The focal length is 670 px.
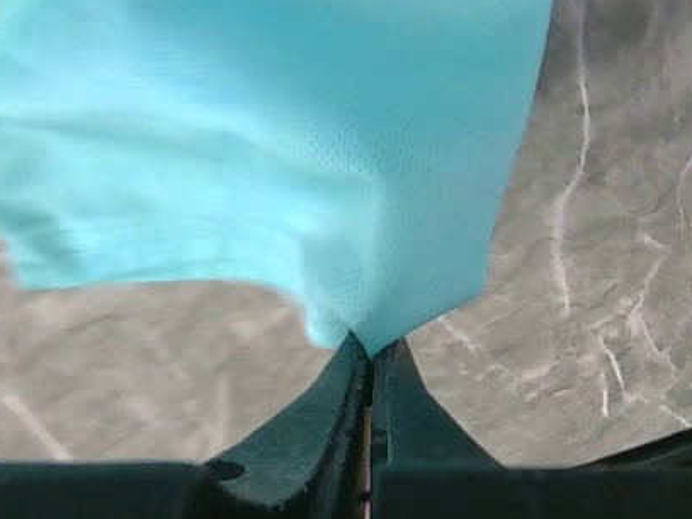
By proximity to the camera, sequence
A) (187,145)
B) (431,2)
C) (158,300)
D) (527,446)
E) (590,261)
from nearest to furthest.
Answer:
1. (431,2)
2. (187,145)
3. (590,261)
4. (158,300)
5. (527,446)

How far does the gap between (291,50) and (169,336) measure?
0.122m

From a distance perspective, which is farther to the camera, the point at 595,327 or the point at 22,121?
the point at 595,327

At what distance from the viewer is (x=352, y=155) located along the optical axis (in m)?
0.155

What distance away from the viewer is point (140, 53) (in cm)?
16.0

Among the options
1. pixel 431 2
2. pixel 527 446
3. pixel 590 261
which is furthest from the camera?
pixel 527 446

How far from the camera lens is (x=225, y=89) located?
16.0 centimetres

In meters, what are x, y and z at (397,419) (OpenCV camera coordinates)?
(0.007, 0.022, 0.093)

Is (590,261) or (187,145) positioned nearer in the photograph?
(187,145)

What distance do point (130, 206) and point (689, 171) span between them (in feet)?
0.506

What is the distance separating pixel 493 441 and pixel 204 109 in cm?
16.8

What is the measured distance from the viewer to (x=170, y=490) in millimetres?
34

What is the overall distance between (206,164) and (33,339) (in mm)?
117

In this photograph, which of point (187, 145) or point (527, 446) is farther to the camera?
point (527, 446)

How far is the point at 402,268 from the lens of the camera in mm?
134

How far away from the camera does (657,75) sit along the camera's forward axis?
0.519ft

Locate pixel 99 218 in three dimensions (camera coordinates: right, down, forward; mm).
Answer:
(-70, -12, 197)

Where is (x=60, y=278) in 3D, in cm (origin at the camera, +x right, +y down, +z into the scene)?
(-9.2, 0.6, 22.3)

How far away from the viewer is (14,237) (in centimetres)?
20.8

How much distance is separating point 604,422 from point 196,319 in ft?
0.500

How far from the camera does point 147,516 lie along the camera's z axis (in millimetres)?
33

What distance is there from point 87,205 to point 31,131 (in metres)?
0.024

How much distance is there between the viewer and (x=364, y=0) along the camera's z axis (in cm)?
14.6
